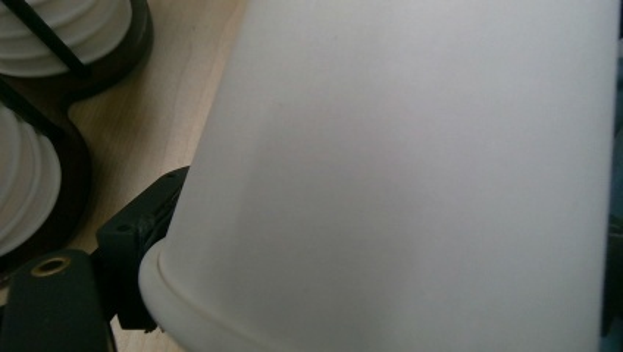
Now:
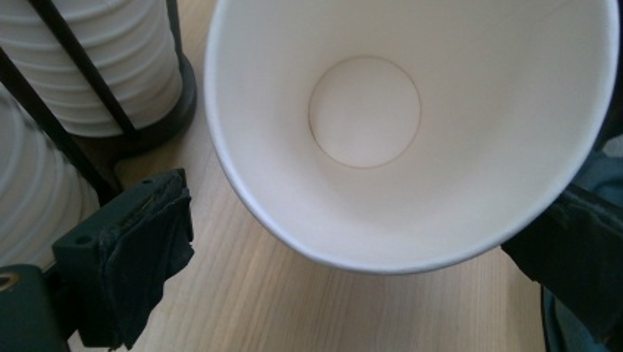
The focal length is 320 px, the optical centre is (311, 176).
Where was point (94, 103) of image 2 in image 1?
[19, 30]
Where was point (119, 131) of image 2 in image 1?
[64, 68]
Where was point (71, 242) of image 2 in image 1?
on the gripper
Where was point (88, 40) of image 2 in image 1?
out of view
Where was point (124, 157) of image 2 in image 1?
[77, 99]
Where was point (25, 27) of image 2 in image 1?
out of view
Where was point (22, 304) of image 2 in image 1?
on the gripper
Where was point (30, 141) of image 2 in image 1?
out of view
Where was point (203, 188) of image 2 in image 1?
[175, 127]
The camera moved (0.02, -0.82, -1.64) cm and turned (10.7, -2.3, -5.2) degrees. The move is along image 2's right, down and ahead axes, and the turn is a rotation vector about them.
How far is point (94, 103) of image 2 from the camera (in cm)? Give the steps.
In image 1: (19, 30)
Lens distortion: small
Without the rotation = (19, 30) rotated by (-10.7, 2.3, 5.2) degrees = (71, 79)
Disparity in y = 79 - 103 = -24 px
Pixels from centre = 79 - 176 = -97 px
Depth = (focal length * move down - pixels from centre * move ahead) / disparity = (320 * (-0.82) - (-97) * (-1.64)) / (-24) = (-262.4 - 159.08) / (-24) = -421.48 / (-24) = 17.6 cm
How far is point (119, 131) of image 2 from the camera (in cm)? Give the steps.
In image 1: (64, 68)
Lens distortion: small
Without the rotation = (64, 68) rotated by (-10.7, 2.3, 5.2) degrees = (102, 114)
Disparity in x = 102 - 119 = -17 px
Pixels from centre = 102 - 311 = -209 px
Depth = (focal length * move right - pixels from centre * move ahead) / disparity = (320 * 0.02 - (-209) * (-1.64)) / (-17) = (6.4 - 342.76) / (-17) = -336.36 / (-17) = 19.8 cm
